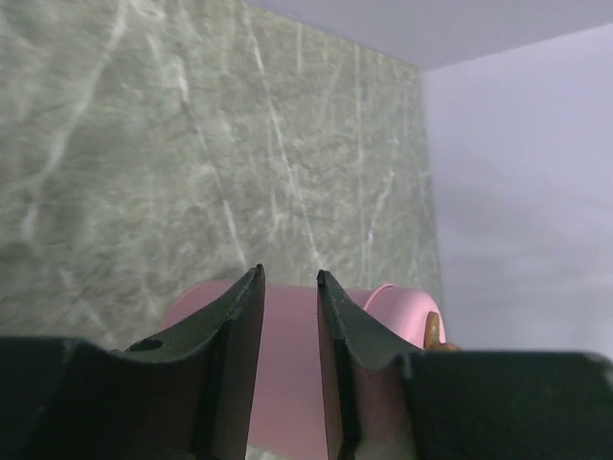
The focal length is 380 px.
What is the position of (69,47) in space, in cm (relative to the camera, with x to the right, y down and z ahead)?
(-13.2, -10.4, 20.8)

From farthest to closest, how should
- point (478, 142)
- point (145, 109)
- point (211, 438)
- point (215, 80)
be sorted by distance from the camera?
point (478, 142) → point (215, 80) → point (145, 109) → point (211, 438)

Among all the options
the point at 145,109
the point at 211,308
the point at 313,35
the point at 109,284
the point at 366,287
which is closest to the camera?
the point at 211,308

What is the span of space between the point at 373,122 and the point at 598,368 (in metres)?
0.57

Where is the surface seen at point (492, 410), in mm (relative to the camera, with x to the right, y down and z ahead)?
(15, 15, 31)

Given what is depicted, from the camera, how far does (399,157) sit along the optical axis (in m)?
0.67

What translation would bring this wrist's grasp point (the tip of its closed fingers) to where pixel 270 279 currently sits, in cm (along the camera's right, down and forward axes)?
(-2.6, 2.6, 20.1)

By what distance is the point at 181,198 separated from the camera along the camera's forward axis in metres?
0.27

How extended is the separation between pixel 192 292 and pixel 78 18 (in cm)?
18.1

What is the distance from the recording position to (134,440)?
0.154 feet

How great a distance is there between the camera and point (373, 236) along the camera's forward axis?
55.2 cm

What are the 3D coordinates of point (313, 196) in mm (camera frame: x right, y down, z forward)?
(9, -39, 418)

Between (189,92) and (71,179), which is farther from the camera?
(189,92)

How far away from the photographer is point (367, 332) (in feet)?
0.28

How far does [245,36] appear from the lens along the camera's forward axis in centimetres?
33.2

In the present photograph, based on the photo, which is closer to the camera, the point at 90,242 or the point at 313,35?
the point at 90,242

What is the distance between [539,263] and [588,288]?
10.3 cm

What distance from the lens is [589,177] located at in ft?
2.40

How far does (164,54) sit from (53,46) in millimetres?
74

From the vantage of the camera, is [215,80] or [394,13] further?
[394,13]

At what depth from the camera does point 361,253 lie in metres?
0.52

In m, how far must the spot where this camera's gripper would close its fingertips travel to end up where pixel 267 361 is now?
0.07

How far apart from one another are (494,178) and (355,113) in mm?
463

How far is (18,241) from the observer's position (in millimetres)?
185

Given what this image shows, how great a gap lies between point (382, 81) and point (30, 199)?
1.779 ft

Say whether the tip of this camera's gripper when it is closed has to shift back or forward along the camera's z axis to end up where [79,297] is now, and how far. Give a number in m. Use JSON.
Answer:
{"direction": "forward", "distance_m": 0.059}

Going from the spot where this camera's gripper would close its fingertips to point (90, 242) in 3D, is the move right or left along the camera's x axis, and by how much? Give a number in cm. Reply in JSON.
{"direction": "left", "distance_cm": 11.8}
